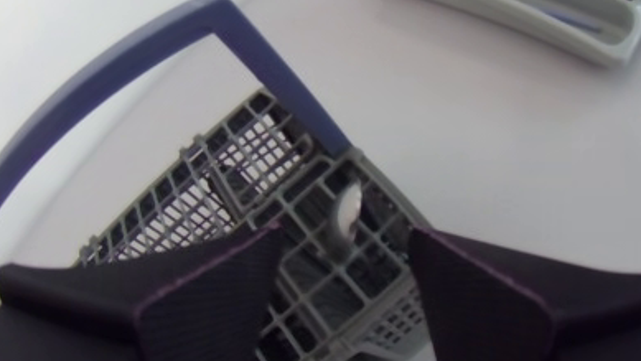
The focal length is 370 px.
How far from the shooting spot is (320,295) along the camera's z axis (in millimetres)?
134

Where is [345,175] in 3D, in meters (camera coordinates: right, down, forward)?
(0.010, -0.002, 0.158)

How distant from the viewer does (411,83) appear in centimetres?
33.3

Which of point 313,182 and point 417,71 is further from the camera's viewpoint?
point 417,71

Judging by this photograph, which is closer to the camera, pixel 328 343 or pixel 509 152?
pixel 328 343

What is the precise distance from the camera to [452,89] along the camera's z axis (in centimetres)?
30.9

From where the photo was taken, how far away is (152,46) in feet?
0.322

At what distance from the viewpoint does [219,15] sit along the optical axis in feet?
0.342

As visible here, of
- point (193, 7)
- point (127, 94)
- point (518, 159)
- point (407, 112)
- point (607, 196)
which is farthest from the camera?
point (127, 94)

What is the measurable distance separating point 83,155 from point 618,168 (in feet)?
2.325

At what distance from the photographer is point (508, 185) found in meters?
0.243

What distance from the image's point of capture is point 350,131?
333 millimetres

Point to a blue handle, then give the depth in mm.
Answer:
(74,103), 93 mm

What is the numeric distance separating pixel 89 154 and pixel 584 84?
0.680m

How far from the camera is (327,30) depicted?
0.438m

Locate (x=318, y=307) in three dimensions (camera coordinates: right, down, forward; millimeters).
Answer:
(-1, 47, 132)

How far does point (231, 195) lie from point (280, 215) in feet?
0.119

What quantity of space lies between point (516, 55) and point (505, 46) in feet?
0.057
